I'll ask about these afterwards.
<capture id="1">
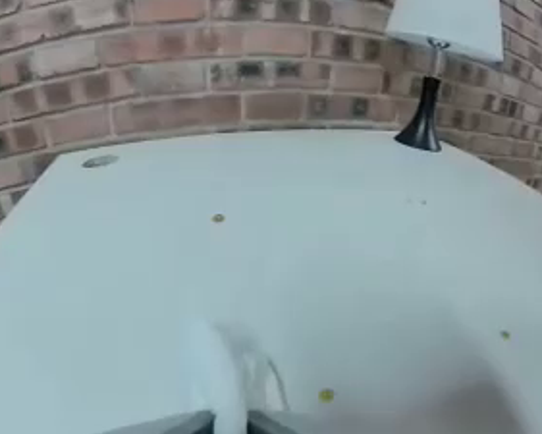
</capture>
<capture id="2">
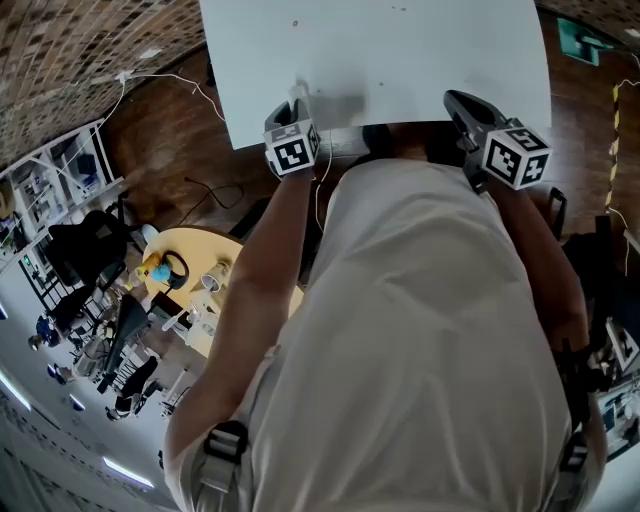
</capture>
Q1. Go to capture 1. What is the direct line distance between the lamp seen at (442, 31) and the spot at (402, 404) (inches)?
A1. 20.8 inches

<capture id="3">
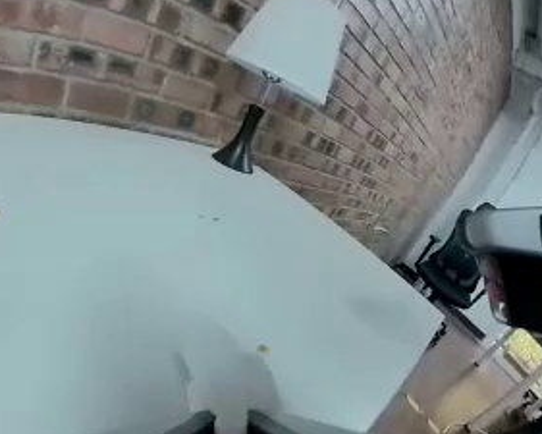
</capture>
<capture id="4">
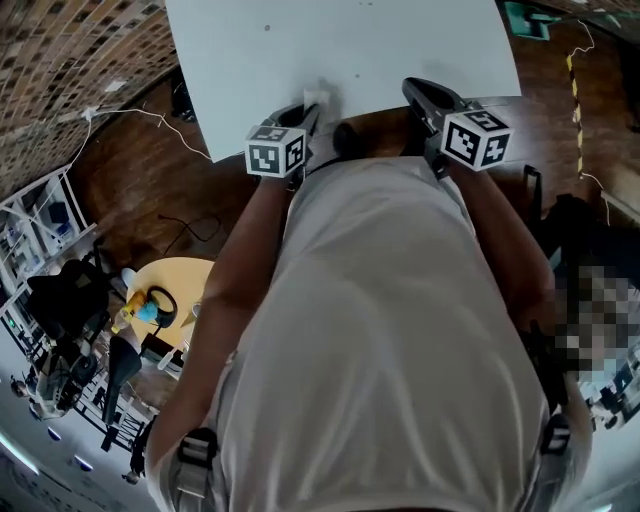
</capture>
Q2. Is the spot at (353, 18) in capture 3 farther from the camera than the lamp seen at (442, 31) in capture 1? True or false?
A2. true

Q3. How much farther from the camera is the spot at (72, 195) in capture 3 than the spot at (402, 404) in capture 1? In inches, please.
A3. 5.0 inches

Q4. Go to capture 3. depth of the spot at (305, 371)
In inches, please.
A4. 7.9 inches

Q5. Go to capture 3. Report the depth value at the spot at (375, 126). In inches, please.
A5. 46.9 inches

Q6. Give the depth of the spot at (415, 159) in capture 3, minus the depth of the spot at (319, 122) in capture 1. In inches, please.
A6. 43.2 inches

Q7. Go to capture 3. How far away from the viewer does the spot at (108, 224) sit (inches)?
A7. 9.4 inches

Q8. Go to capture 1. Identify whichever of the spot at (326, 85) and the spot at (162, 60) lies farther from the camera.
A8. the spot at (326, 85)

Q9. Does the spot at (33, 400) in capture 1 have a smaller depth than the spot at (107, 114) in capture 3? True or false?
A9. true

